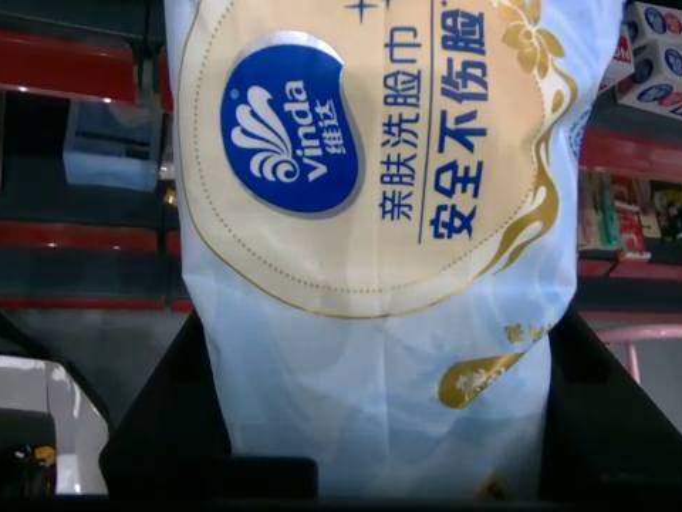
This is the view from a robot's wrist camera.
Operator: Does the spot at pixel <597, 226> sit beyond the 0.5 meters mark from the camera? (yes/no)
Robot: yes
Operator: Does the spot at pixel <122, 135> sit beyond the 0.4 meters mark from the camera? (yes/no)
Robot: yes
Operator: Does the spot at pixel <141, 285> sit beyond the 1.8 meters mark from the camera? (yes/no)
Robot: no
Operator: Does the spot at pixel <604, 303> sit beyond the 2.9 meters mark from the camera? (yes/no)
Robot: no
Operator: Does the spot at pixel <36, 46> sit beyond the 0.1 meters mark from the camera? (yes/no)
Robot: yes
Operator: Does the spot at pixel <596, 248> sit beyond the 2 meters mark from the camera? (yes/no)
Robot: no
